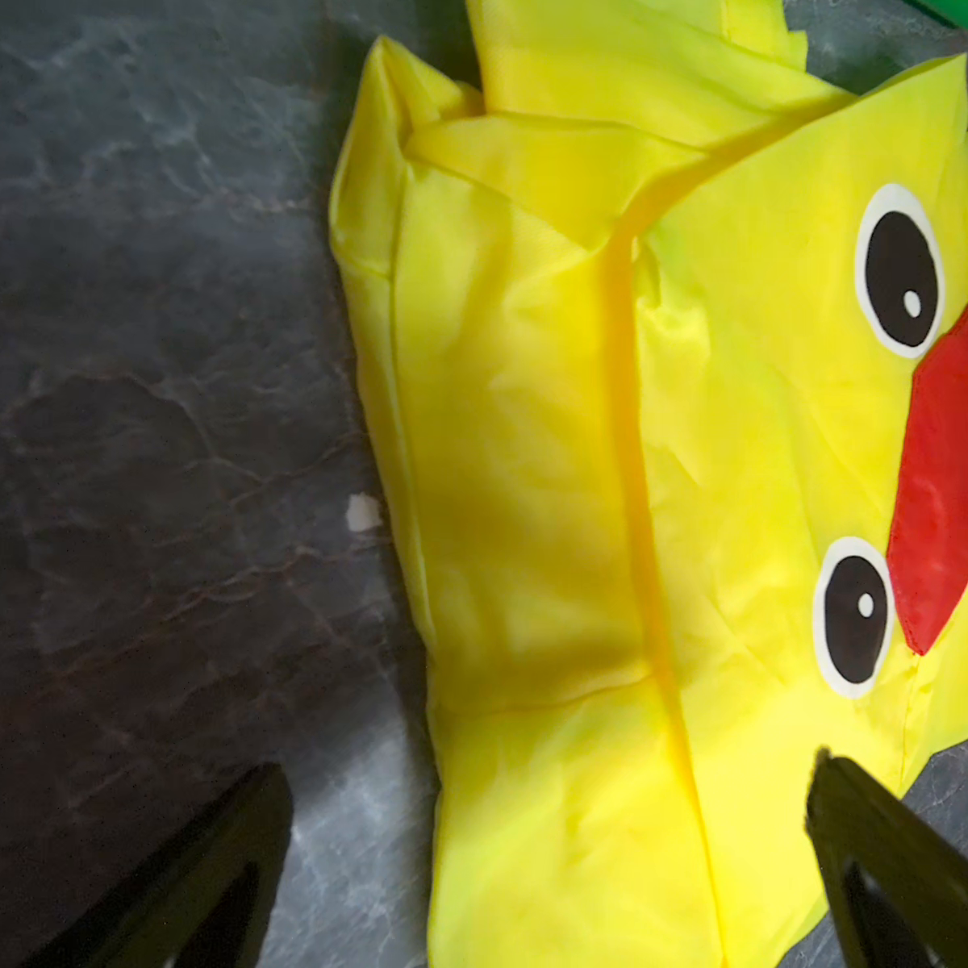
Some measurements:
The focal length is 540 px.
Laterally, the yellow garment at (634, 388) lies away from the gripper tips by 1.6 cm right.
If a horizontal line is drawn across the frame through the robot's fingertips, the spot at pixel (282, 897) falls below it.
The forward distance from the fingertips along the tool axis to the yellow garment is 3.7 cm.
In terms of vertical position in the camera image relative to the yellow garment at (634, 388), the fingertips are further down.
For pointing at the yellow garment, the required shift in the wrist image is up.
